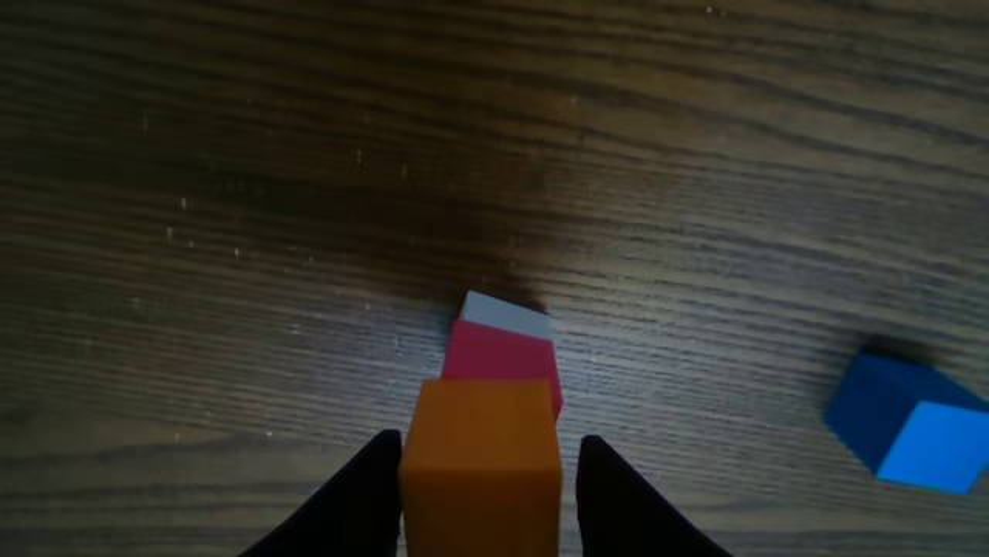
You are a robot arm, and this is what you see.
Distance from the fingertips to the blue cube @ (909, 421): 0.12 meters.
Projected onto the approach axis, the distance from the fingertips to the pale cube @ (507, 314) comes to 0.05 meters.
Only counting the approach direction, the red cube @ (501, 356) is forward of the fingertip plane by 0.03 meters.
The camera is separated from the orange cube @ (479, 472) by 0.08 meters.
